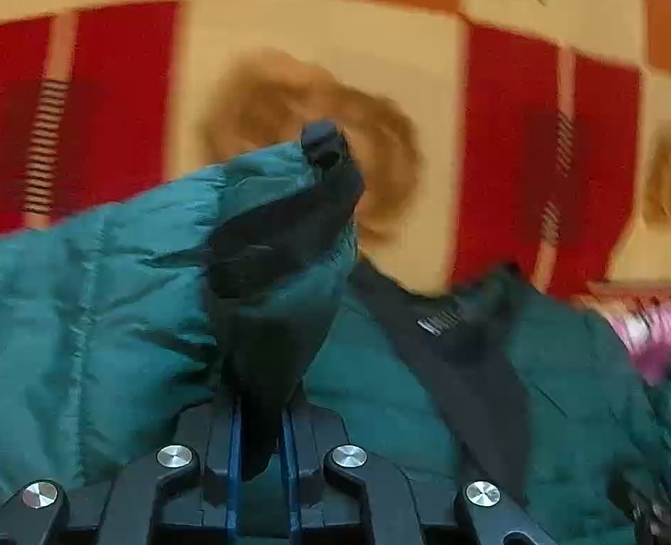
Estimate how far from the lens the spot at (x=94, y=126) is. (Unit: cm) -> About 34.3 centimeters.
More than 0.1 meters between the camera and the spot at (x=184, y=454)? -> No.
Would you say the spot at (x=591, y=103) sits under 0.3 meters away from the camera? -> No.
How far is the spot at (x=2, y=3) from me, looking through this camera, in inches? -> About 11.3 inches.
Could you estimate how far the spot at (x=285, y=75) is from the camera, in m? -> About 0.353 meters.
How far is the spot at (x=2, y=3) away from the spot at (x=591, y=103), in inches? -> About 25.4 inches.
